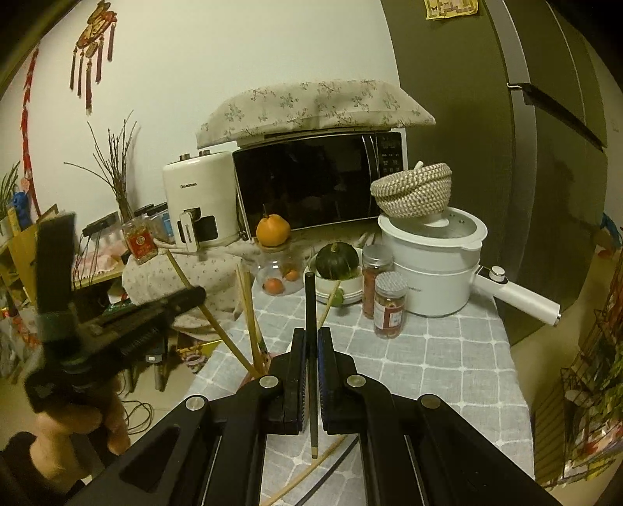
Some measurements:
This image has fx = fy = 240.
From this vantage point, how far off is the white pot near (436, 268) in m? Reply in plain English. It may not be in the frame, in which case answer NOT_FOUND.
The white pot near (436, 268) is at a depth of 0.38 metres.
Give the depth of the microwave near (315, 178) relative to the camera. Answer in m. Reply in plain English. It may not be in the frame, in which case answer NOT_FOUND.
From the look of it, the microwave near (315, 178) is 0.57 metres from the camera.
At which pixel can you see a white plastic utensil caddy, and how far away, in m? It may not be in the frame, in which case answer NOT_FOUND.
NOT_FOUND
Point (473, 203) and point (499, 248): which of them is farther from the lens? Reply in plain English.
Comparing point (499, 248) and point (473, 203), the more distant object is point (473, 203).
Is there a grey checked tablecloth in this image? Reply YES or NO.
YES
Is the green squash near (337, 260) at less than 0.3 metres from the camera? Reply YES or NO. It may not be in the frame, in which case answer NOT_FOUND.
NO
